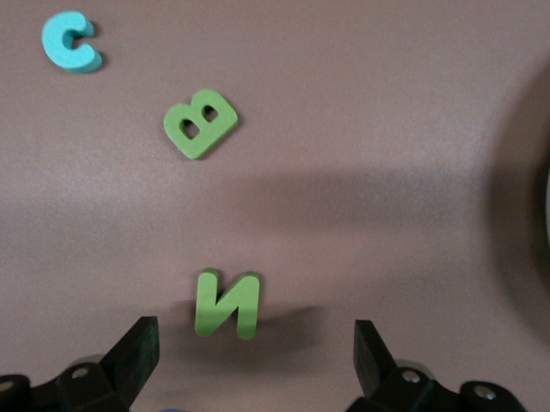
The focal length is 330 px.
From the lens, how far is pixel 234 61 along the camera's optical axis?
0.161m

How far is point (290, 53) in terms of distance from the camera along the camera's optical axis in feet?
0.532

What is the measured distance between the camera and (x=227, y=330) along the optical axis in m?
0.170

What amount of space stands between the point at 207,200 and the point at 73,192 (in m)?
0.065

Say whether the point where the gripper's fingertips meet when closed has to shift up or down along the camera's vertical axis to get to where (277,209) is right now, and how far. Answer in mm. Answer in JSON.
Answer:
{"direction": "up", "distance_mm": 63}

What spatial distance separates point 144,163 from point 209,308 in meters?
0.077

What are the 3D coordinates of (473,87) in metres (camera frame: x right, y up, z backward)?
(0.100, 0.062, -0.168)

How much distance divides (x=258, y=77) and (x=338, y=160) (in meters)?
0.056

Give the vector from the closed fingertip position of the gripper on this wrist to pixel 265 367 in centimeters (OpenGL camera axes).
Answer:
(0.4, -2.0, -0.8)

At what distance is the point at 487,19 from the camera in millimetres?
166

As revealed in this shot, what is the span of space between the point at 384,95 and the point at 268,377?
6.14 inches

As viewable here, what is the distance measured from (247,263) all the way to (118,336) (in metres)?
0.075

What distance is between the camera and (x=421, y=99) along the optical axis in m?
0.167

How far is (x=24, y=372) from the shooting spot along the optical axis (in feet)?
0.545

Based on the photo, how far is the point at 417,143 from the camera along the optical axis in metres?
0.168

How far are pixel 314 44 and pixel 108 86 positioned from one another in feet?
0.335

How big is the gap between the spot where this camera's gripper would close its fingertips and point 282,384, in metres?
0.033

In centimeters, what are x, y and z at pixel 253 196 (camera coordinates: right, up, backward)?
(-1.2, 0.6, -16.6)

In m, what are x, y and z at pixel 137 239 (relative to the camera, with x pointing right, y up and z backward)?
(-0.070, -0.015, -0.165)

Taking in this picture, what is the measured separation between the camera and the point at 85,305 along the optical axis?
0.166 metres

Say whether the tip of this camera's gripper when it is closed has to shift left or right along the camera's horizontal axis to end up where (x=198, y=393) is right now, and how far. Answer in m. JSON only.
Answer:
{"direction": "left", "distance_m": 0.031}

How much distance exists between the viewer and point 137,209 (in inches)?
6.45
